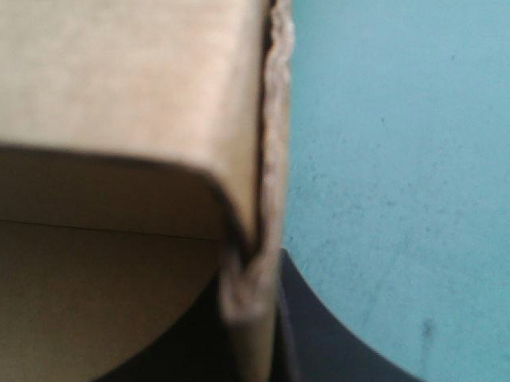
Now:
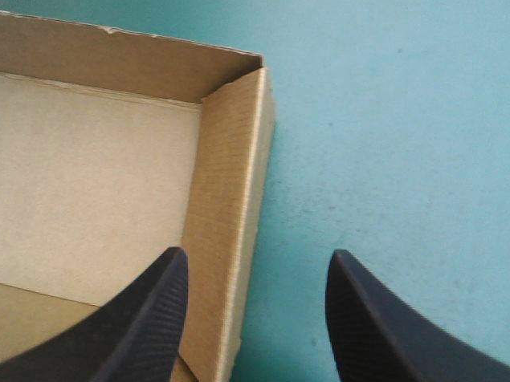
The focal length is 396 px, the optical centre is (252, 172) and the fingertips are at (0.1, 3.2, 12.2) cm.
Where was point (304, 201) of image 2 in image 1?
[355, 196]
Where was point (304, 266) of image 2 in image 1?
[358, 271]
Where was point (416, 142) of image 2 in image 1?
[486, 137]
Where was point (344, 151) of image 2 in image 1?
[400, 145]
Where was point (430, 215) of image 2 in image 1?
out of view
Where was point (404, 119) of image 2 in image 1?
[468, 116]
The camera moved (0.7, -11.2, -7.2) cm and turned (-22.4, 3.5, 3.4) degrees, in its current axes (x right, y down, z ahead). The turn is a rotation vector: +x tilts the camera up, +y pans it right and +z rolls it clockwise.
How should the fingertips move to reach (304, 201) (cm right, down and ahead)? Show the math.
In image 1: (355, 196)
Lens distortion: small
With the camera's turn undone = (355, 196) rotated by (22.4, -3.5, -3.4) degrees = (331, 31)
Shift in y = 31 − 201 = -170 px
Pixels from centre = 31 − 172 = -141 px
Depth = (focal length × move down − pixels from centre × move ahead) ÷ shift = (396 × (-11.2) − (-141) × (-7.2)) ÷ (-170) = (-4435.2 − 1015.2) ÷ (-170) = -5450.4 ÷ (-170) = 32.1 cm
Right of the camera = (x − centre x) × depth ÷ focal length = (304 − 252) × 32.1 ÷ 396 = 4.2 cm
Down from the camera = (y − centre y) × depth ÷ focal length = (201 − 172) × 32.1 ÷ 396 = 2.4 cm
Offset = (right, down, depth) − fingertips = (4.2, 2.4, 32.1) − (0.1, 3.2, 12.2) = (4.1, -0.8, 19.9) cm
Is that point where the fingertips would close? no
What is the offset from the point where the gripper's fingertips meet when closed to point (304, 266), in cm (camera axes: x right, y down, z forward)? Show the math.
In image 1: (358, 271)
Lens distortion: small
With the camera's turn undone = (358, 271) rotated by (22.4, -3.5, -3.4) degrees = (332, 108)
Shift in y = 108 − 266 = -158 px
Pixels from centre = 108 − 172 = -64 px
Depth = (focal length × move down − pixels from centre × move ahead) ÷ shift = (396 × (-11.2) − (-64) × (-7.2)) ÷ (-158) = (-4435.2 − 460.8) ÷ (-158) = -4896 ÷ (-158) = 31.0 cm
Right of the camera = (x − centre x) × depth ÷ focal length = (304 − 252) × 31.0 ÷ 396 = 4.1 cm
Down from the camera = (y − centre y) × depth ÷ focal length = (266 − 172) × 31.0 ÷ 396 = 7.4 cm
Offset = (right, down, depth) − fingertips = (4.1, 7.4, 31.0) − (0.1, 3.2, 12.2) = (4.0, 4.2, 18.8) cm
Is that point where the fingertips would close? no
